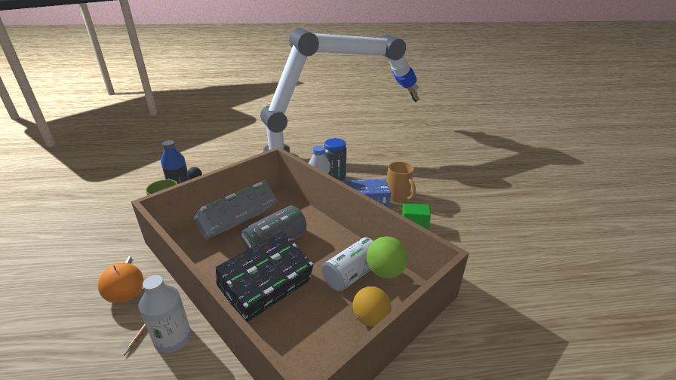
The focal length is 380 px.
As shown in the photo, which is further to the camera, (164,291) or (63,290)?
(63,290)

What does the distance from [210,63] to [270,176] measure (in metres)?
1.469

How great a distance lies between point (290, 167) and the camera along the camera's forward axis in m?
1.040

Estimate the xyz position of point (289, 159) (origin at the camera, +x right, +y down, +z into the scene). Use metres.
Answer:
(-0.132, -0.083, 1.031)

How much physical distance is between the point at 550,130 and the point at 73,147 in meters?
1.753

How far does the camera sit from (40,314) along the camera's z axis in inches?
28.76

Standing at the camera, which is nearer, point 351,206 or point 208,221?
point 208,221

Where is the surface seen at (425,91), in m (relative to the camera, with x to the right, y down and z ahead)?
(0.426, -0.481, 1.857)

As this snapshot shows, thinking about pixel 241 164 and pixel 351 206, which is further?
pixel 241 164

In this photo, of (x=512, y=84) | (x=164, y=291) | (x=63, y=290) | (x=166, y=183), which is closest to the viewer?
(x=164, y=291)

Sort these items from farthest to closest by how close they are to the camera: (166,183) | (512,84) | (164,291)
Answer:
(512,84)
(166,183)
(164,291)

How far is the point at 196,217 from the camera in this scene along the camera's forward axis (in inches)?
35.02

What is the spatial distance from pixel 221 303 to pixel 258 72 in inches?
67.86

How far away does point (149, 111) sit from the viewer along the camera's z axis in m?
1.561

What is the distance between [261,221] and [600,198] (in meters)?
0.952

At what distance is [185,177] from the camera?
1.038m

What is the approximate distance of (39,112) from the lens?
1261 mm

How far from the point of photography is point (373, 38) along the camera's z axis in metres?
1.175

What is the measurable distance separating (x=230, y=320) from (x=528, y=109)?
1.571m

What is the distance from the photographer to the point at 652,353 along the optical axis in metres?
0.672

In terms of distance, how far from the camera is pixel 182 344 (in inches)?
26.42

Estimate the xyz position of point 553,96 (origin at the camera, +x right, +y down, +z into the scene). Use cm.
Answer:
(103.2, -45.0, 182.1)

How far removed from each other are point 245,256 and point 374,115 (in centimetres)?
101.2
